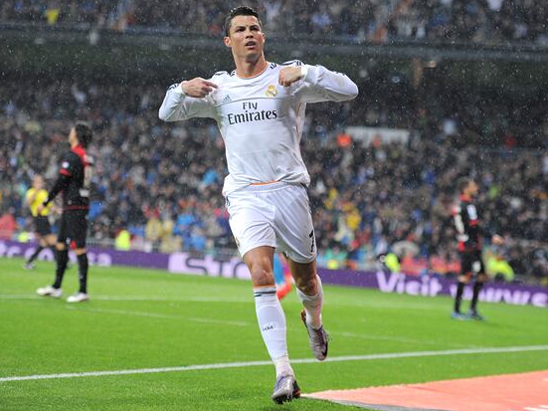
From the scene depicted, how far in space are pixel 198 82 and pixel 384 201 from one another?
23.2 m

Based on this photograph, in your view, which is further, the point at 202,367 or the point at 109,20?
the point at 109,20

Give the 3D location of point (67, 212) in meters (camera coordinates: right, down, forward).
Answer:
(-2.78, 0.09, 13.15)

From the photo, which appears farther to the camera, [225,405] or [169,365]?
[169,365]

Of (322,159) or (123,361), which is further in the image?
(322,159)

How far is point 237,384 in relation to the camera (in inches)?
279

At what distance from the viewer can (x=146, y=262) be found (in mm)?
27011

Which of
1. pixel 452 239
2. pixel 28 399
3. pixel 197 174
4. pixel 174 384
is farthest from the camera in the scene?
pixel 197 174

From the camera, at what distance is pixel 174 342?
963 cm

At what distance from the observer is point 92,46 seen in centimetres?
3337

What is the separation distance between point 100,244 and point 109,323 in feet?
55.6

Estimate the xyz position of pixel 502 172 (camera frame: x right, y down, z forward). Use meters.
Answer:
(7.00, -1.00, 30.11)

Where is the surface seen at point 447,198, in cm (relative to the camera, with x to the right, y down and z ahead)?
(508, -20, 2885)

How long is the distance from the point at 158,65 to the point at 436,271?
14860 millimetres

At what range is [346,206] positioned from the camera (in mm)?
29194

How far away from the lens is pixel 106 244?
27539 mm

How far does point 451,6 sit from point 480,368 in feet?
73.8

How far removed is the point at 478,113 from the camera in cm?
3314

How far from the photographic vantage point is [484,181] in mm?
30089

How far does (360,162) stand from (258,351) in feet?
73.3

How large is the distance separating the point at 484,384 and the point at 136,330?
3.97m

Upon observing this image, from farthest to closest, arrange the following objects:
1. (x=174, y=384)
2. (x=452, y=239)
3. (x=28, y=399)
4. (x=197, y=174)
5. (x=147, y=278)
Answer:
(x=197, y=174), (x=452, y=239), (x=147, y=278), (x=174, y=384), (x=28, y=399)

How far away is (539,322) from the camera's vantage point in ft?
55.8
